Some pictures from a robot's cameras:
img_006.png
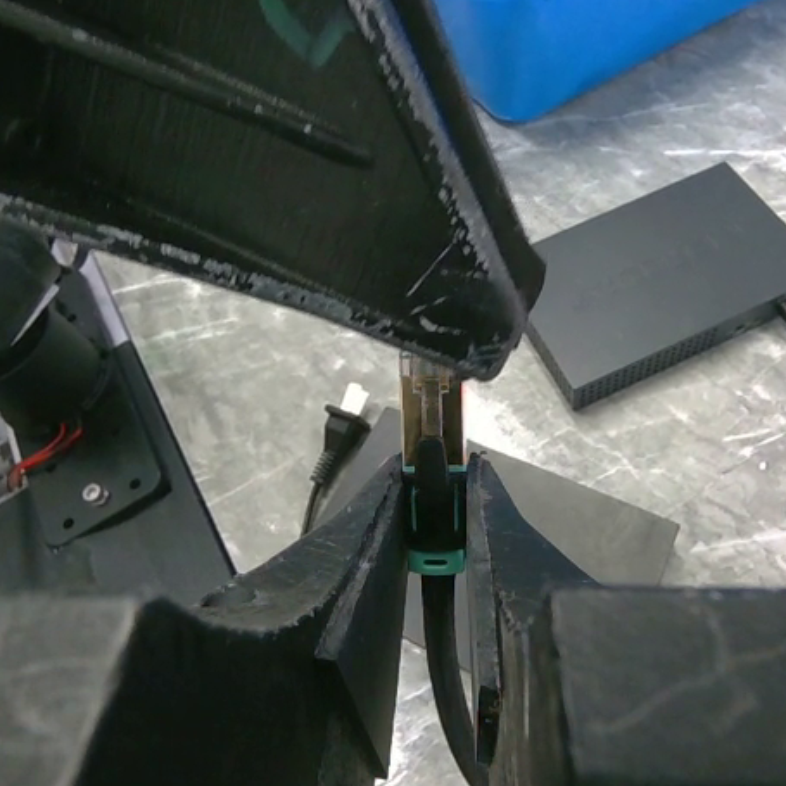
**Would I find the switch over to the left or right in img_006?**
right

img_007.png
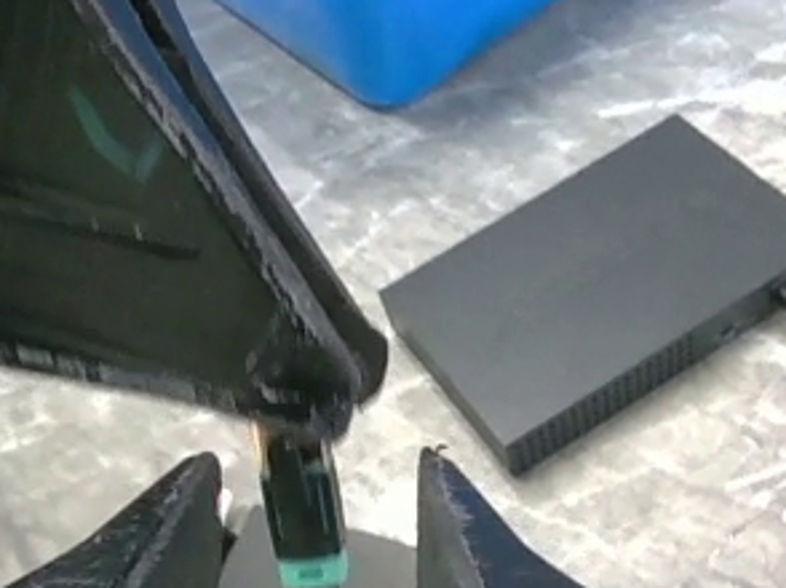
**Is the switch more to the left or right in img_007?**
right

